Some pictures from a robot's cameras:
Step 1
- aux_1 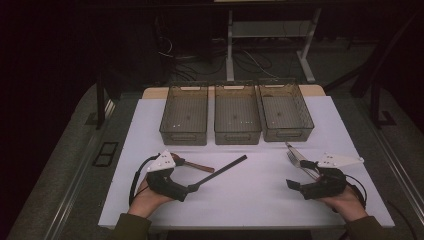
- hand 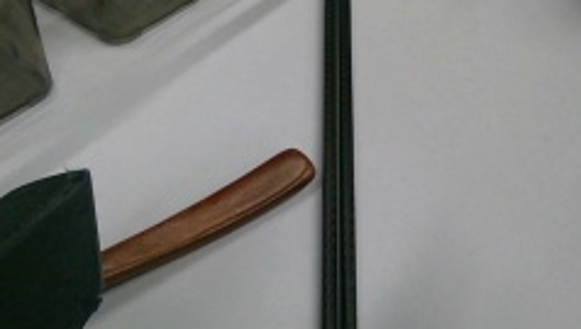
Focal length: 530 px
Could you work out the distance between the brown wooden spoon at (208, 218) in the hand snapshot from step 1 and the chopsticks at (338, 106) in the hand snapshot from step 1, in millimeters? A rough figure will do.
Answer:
78 mm
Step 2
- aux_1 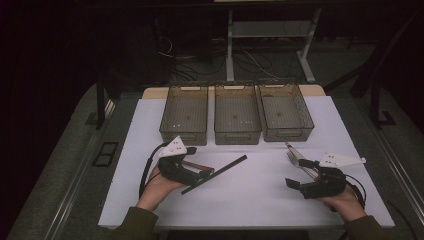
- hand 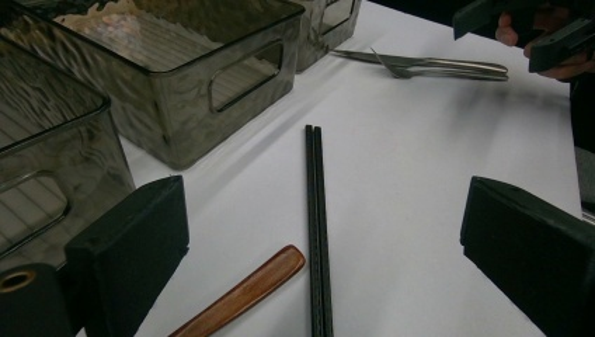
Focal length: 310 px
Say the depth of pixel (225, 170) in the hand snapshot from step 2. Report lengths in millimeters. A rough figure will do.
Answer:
225 mm
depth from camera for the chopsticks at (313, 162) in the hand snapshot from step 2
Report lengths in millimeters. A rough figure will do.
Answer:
237 mm
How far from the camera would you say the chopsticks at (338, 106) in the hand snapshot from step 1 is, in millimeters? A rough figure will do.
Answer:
220 mm
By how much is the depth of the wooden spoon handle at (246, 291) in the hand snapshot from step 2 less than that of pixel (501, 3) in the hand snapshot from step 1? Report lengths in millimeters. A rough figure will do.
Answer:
130 mm
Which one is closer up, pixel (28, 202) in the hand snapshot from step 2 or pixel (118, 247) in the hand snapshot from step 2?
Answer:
pixel (118, 247) in the hand snapshot from step 2
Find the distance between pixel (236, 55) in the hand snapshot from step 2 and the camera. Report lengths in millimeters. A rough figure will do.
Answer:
201 mm
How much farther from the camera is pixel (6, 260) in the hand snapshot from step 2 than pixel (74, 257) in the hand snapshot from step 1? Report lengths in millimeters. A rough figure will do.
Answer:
55 mm
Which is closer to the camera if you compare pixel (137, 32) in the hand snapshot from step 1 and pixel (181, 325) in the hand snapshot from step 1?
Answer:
pixel (181, 325) in the hand snapshot from step 1
